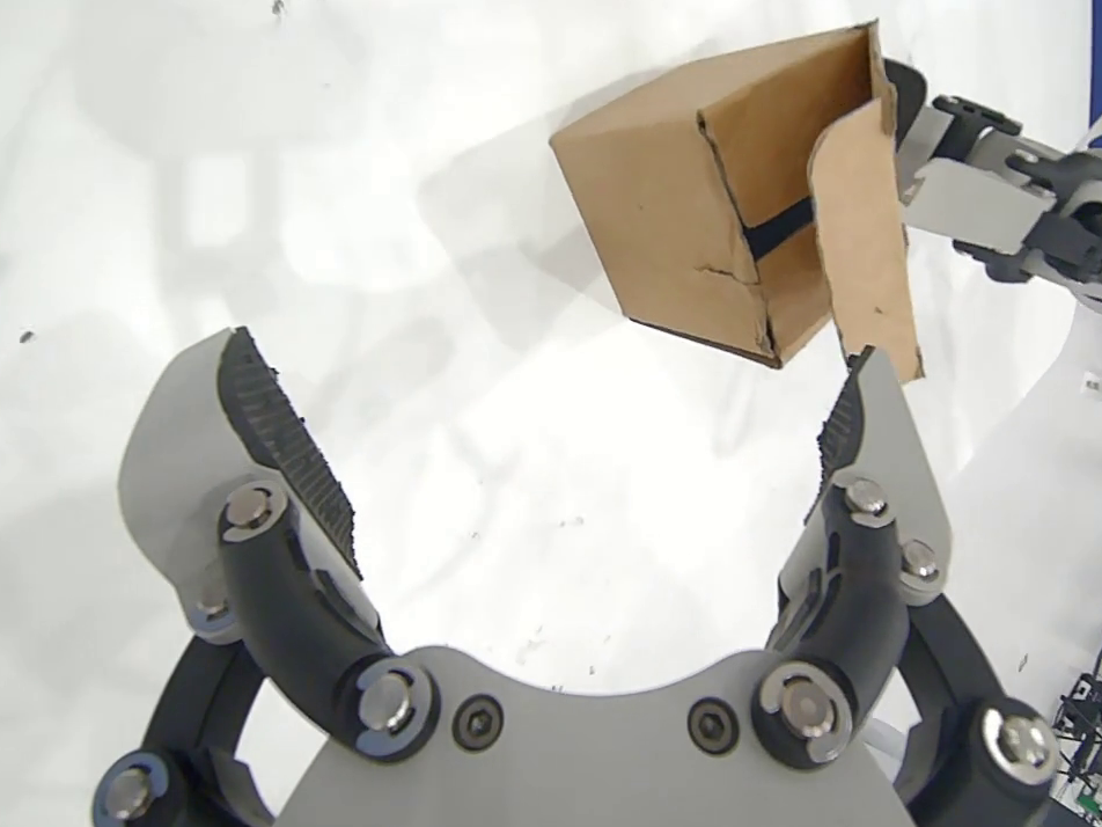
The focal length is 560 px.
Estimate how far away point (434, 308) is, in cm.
19.4
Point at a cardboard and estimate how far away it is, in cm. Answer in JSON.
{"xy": [687, 177], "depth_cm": 16.0}
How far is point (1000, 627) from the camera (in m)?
3.131
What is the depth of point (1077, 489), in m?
3.316
